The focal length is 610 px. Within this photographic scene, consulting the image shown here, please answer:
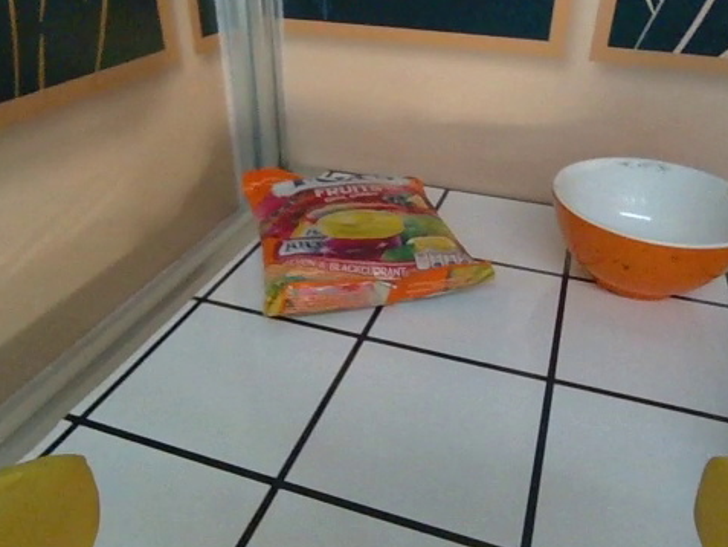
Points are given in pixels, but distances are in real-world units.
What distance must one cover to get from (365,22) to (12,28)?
25.7cm

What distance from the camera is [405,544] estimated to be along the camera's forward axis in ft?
0.735

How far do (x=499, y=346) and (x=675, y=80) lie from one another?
0.251 metres

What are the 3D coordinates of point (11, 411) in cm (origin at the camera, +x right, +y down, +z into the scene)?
(-16.1, 6.3, 28.0)

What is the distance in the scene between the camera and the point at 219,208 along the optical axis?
503 mm

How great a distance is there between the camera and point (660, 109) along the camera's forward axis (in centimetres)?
43.0

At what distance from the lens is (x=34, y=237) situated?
0.335 m

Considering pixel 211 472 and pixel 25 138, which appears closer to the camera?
pixel 211 472

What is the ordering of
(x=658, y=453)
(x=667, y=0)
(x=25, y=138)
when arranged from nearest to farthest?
(x=658, y=453) → (x=25, y=138) → (x=667, y=0)

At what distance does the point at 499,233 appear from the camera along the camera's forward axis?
422 millimetres

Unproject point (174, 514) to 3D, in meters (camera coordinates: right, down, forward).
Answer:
(-0.073, 0.093, 0.236)

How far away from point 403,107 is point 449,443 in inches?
12.44

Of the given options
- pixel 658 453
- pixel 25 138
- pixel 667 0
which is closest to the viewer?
pixel 658 453

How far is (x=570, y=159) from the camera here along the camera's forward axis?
469 mm

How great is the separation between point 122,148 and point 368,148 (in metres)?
0.210

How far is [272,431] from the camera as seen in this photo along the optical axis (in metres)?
0.271

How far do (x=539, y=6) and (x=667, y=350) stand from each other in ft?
0.862

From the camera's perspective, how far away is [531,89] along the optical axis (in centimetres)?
45.6

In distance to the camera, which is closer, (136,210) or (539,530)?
(539,530)

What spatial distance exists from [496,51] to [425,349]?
0.258 m

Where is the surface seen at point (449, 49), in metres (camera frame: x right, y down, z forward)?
(0.067, -0.174, 0.465)

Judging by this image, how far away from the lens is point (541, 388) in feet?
0.959

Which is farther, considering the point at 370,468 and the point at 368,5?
the point at 368,5
